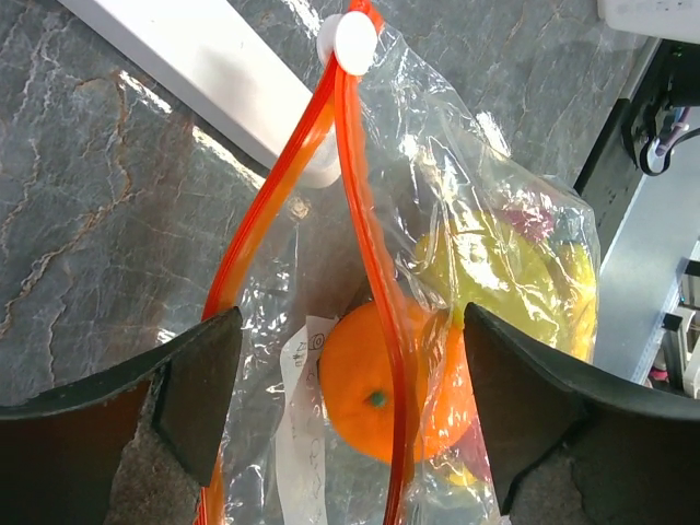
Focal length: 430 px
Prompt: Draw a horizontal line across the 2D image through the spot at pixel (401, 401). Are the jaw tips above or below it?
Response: The jaw tips appear above the spot at pixel (401, 401) in the 2D image.

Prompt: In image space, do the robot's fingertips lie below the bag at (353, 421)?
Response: Nope.

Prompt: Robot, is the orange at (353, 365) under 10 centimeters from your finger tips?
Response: yep

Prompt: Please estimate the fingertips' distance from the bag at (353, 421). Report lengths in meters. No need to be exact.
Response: The bag at (353, 421) is 0.07 meters away.

